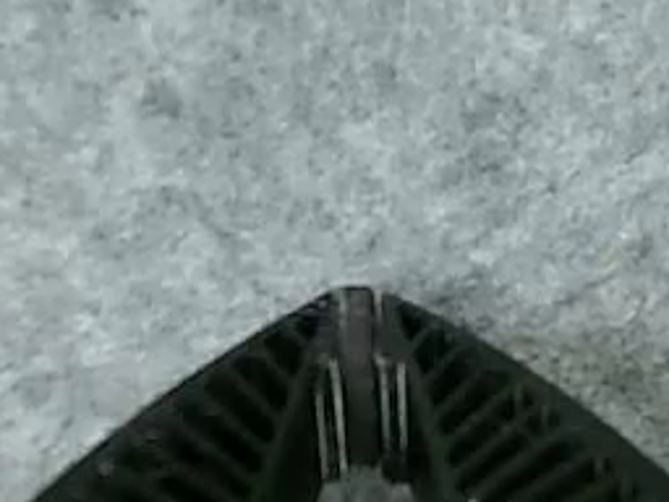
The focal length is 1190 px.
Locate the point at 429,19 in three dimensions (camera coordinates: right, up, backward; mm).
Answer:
(10, 24, -123)

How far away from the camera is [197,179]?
0.127 meters

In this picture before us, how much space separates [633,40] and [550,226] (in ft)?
0.072

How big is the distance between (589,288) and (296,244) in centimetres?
3.3

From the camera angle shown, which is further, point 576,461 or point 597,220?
point 597,220

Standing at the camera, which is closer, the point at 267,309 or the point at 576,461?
the point at 576,461

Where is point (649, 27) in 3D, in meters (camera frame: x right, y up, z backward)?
(0.034, 0.024, -0.123)

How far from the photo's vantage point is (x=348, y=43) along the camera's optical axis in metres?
0.123

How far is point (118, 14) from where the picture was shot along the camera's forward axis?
0.402 feet

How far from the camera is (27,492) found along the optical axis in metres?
0.135

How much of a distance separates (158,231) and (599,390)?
5.2 centimetres

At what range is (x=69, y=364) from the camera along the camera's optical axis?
132mm

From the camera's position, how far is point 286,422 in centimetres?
10.8

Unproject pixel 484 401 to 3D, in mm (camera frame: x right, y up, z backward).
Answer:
(14, -14, -113)

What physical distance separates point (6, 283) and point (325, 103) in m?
0.038

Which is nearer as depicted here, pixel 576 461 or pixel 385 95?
pixel 576 461

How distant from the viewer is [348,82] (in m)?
0.124

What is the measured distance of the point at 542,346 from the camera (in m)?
0.132

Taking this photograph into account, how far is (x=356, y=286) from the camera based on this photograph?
0.130 m
